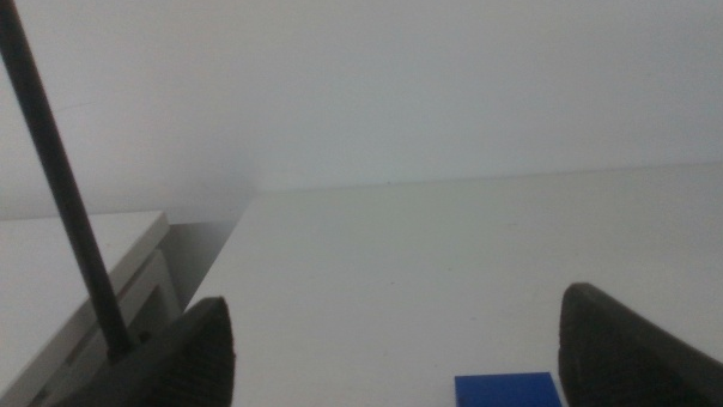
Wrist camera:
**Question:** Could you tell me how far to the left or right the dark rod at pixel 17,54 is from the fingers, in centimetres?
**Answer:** 24.5 centimetres to the left.

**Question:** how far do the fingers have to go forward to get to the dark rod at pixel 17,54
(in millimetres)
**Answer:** 271 millimetres.

